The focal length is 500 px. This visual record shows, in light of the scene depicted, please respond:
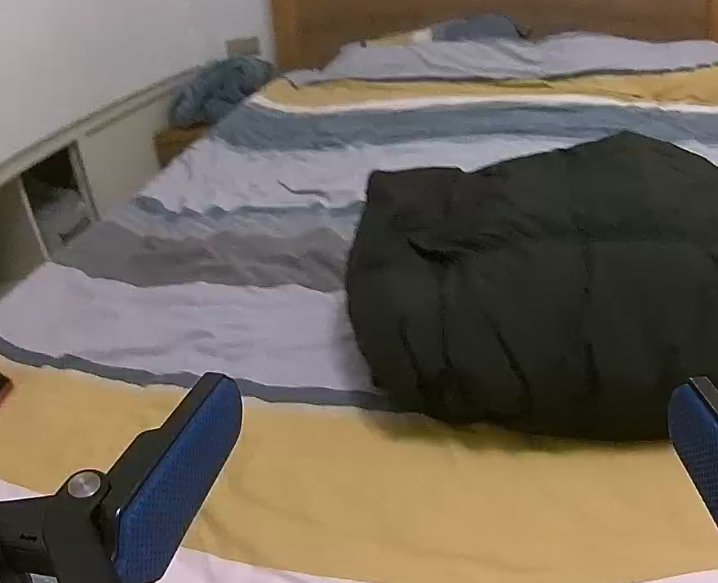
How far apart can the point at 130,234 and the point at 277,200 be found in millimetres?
258

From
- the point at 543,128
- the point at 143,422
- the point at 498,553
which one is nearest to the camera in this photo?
the point at 498,553

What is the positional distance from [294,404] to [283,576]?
6.44 inches

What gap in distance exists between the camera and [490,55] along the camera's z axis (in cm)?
139.1

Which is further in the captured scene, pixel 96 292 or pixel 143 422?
pixel 96 292

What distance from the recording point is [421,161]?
90.6 centimetres

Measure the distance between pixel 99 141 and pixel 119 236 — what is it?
103.7cm

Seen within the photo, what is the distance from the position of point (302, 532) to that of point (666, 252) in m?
0.331

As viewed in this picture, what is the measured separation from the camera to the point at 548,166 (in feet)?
1.379

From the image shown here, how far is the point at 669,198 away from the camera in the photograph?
0.360 metres

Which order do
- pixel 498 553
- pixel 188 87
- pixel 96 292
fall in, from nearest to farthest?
pixel 498 553
pixel 96 292
pixel 188 87

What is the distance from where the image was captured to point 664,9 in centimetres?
131.2

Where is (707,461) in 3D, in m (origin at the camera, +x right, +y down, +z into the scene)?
(0.067, 0.037, 0.079)

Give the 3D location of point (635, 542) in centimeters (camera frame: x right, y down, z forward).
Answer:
(17.0, 17.3, 26.6)

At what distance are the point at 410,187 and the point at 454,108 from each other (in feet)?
2.731

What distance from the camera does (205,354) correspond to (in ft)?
1.675

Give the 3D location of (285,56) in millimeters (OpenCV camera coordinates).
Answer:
(-311, -885, 1784)

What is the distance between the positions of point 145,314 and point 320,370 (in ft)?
0.837

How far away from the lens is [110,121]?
158.2 centimetres

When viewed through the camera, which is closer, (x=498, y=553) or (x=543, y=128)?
(x=498, y=553)

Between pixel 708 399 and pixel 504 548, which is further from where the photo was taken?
pixel 504 548

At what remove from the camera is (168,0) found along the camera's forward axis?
1.716 m

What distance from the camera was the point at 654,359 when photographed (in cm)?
30.4
